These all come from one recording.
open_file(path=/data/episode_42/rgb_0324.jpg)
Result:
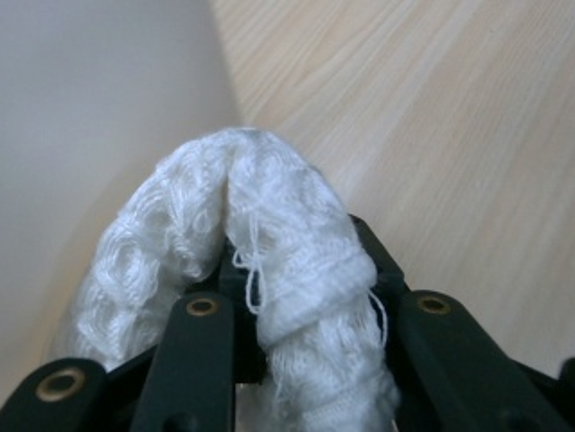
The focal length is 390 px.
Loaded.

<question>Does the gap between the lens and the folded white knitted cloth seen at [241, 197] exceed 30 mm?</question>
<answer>Yes.</answer>
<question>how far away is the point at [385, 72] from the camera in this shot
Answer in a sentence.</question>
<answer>The camera is separated from the point at [385, 72] by 216 mm.</answer>
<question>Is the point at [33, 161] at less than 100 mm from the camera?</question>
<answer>No.</answer>
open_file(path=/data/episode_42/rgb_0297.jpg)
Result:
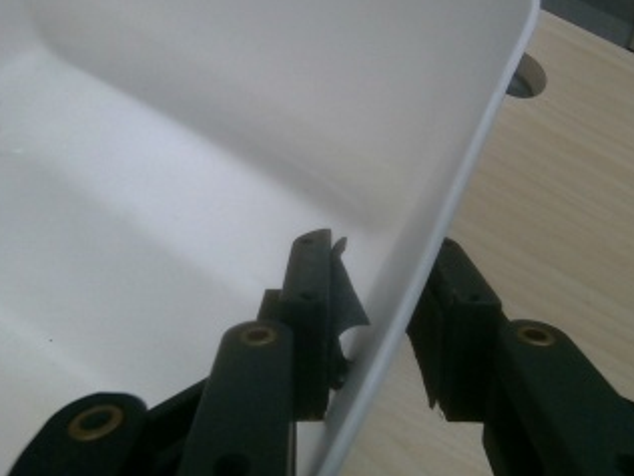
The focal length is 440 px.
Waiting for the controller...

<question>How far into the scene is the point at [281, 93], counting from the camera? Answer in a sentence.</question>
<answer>The range from the camera to the point at [281, 93] is 230 mm.</answer>
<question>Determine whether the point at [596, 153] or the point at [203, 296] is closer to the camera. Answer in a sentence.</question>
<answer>Between the point at [596, 153] and the point at [203, 296], the lens is nearest to the point at [203, 296].</answer>
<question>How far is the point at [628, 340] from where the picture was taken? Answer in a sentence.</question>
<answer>From where the picture was taken, the point at [628, 340] is about 229 mm away.</answer>
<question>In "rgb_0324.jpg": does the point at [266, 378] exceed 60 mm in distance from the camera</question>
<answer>Yes.</answer>
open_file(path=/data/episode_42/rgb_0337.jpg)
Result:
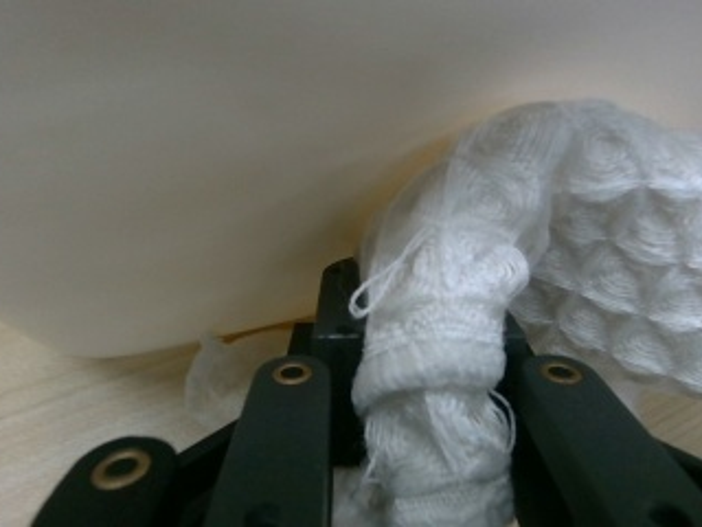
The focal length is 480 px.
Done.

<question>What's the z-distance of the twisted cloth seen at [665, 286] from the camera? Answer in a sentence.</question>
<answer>In this image, the depth of the twisted cloth seen at [665, 286] is roughly 82 mm.</answer>
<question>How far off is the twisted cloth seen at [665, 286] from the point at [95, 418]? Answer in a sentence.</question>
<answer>The straight-line distance between the point at [95, 418] and the twisted cloth seen at [665, 286] is 146 mm.</answer>
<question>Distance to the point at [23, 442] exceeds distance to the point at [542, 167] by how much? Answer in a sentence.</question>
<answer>The offset in depth of the point at [23, 442] relative to the point at [542, 167] is 60 mm.</answer>
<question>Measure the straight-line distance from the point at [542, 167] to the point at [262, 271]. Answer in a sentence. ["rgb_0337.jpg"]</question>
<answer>Measured in 3D, the distance from the point at [542, 167] to the point at [262, 271] is 58 mm.</answer>
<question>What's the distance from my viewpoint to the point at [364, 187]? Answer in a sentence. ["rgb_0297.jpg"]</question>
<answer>Measured from the camera, the point at [364, 187] is 235 mm away.</answer>
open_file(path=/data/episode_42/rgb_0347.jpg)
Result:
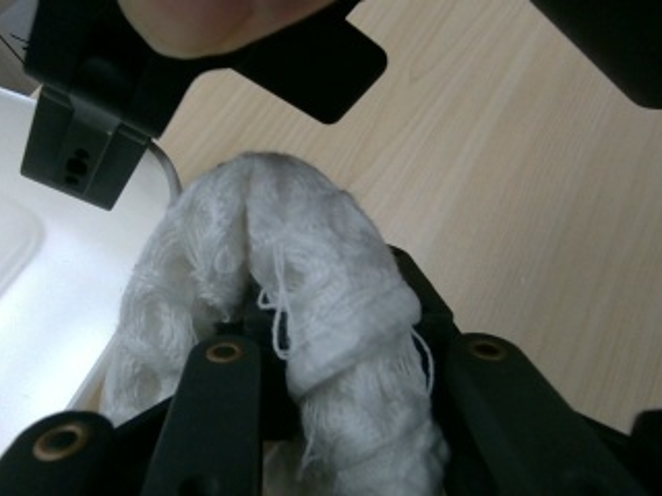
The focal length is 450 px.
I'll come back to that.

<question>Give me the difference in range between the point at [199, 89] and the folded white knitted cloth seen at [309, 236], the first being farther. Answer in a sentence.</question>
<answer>The extra depth of the point at [199, 89] over the folded white knitted cloth seen at [309, 236] is 270 mm.</answer>
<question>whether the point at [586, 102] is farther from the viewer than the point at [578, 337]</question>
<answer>Yes.</answer>
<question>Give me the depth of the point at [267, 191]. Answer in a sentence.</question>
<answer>From the lens, the point at [267, 191] is about 84 mm away.</answer>
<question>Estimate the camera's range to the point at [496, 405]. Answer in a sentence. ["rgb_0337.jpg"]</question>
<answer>From the lens, the point at [496, 405] is about 70 mm away.</answer>
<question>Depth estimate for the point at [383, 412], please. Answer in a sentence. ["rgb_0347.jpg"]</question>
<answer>The camera is separated from the point at [383, 412] by 68 mm.</answer>
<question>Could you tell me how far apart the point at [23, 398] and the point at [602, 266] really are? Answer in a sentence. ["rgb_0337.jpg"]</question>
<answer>Going straight from the point at [23, 398] to the point at [602, 266] covers 155 mm.</answer>
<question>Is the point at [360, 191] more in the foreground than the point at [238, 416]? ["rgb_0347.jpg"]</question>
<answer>No.</answer>
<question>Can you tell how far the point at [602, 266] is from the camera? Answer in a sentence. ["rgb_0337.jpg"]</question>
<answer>The point at [602, 266] appears at a camera distance of 86 mm.</answer>
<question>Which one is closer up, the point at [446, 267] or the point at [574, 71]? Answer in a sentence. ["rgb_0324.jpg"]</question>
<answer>Weighing the point at [446, 267] against the point at [574, 71] for camera distance, the nearer is the point at [446, 267].</answer>
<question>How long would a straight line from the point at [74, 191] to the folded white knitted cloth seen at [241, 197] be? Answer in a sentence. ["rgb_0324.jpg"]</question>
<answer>Measured in 3D, the distance from the point at [74, 191] to the folded white knitted cloth seen at [241, 197] is 162 mm.</answer>
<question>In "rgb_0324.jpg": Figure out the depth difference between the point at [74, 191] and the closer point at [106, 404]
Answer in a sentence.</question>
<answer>Along the depth axis, the point at [74, 191] lies beyond the point at [106, 404] by 145 mm.</answer>
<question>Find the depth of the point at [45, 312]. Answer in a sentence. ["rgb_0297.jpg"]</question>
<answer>The camera is separated from the point at [45, 312] by 206 mm.</answer>
